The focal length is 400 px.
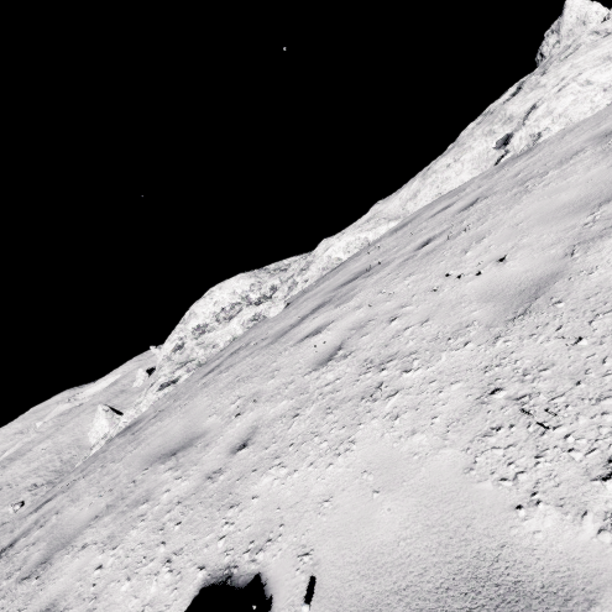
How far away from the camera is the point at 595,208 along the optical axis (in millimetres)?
3968

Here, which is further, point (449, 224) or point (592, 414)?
point (449, 224)

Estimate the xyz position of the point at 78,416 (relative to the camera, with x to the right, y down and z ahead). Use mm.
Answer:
(-40221, 19554, 69238)

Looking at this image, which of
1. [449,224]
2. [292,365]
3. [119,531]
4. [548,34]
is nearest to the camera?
[119,531]

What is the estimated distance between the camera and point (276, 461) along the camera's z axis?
138 inches

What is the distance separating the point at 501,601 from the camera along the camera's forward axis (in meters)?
1.65

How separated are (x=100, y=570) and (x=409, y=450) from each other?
10.4 feet

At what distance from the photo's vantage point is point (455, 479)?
228 centimetres

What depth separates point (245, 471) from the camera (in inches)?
144

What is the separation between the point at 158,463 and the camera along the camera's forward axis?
4974 millimetres

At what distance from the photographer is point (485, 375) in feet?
9.43

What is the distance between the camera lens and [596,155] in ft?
17.0

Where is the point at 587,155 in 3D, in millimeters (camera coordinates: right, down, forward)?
(3801, -2024, 5415)

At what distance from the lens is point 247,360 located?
6.63m

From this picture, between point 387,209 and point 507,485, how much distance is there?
34.9 ft

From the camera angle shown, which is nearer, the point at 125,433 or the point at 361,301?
the point at 361,301

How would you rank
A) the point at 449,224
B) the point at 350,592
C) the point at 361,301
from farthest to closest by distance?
the point at 449,224
the point at 361,301
the point at 350,592

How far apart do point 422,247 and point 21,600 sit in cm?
664

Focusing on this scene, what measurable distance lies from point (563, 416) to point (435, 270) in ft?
9.74

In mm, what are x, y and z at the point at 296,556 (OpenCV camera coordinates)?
(-63, 1600, 2464)

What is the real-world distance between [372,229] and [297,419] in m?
7.90

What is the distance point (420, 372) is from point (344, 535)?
1485mm

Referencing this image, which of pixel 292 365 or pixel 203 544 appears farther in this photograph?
pixel 292 365
